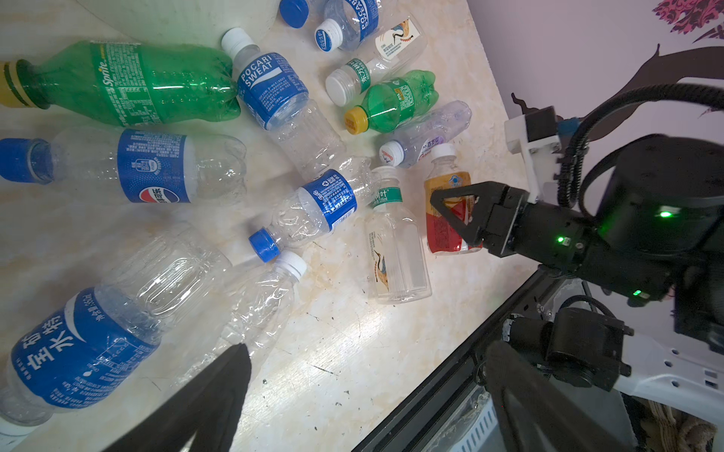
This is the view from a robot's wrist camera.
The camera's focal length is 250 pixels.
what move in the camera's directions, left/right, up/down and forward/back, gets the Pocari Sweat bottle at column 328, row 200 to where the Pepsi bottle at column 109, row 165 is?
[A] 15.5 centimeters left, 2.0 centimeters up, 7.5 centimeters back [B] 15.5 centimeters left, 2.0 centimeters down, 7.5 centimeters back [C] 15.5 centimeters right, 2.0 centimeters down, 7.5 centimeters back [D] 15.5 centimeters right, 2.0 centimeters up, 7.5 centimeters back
A
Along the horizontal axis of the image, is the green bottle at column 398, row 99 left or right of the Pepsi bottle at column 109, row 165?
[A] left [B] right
B
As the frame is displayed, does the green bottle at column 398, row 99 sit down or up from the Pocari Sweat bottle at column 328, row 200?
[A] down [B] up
B
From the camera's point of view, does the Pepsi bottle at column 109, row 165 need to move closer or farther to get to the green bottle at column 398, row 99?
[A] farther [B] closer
A
